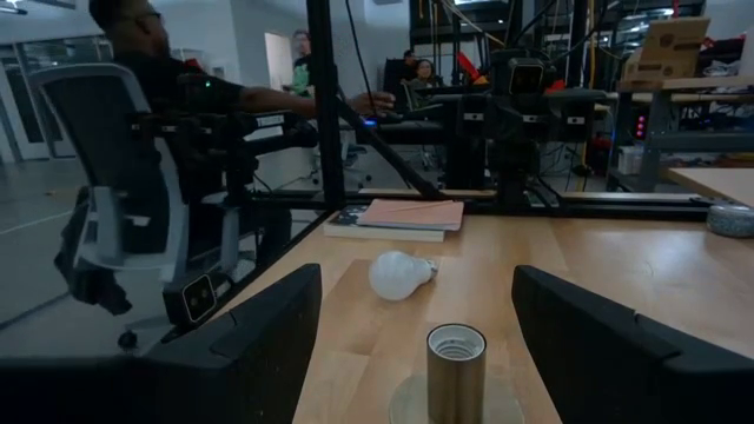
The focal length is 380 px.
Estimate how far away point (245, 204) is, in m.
0.900
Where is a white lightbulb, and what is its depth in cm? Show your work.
Pixel: (402, 271)
Edge pixels: (370, 269), (421, 284)
Size in the image = √((421 − 370)² + (284 − 269)²) = 53 px
Real size ≈ 6.4 cm
Distance from the camera = focal length × real size / size in the image = 380 × 6.4 / 53 = 45.9 cm
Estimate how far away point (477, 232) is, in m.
0.659
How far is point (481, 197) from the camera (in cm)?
78.9
